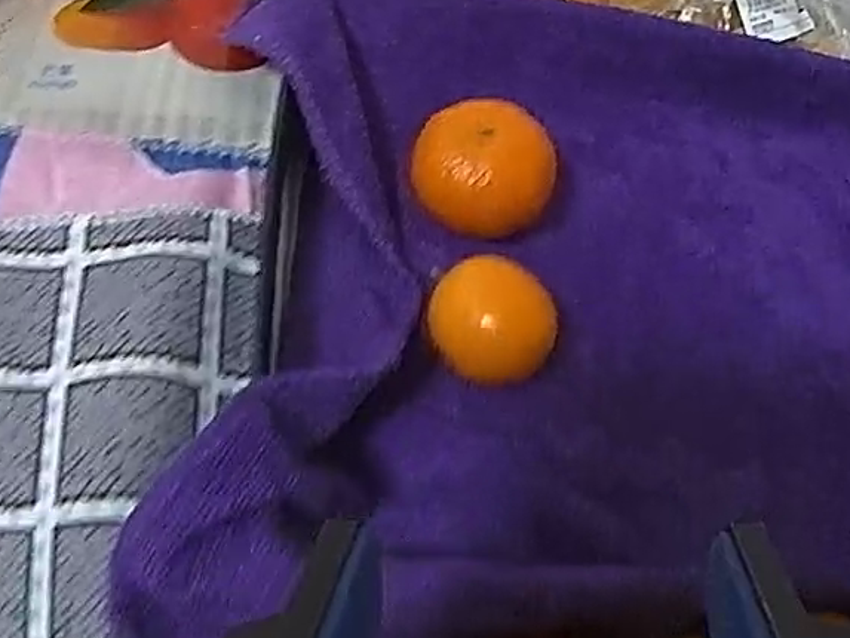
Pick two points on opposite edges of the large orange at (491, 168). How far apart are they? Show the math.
True span: about 4.2 cm
Opposite edges: (410, 168), (557, 168)
Span in pixels = 557 - 410 = 147 px
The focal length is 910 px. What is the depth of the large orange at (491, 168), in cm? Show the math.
Distance = focal length * true span / span in pixels = 910 * 4.2 / 147 = 26.0 cm
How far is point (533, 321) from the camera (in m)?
0.230
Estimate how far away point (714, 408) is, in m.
0.258
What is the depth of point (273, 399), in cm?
17.8
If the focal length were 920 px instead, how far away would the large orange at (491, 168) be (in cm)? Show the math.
Distance = focal length * true span / span in pixels = 920 * 4.2 / 147 = 26.3 cm
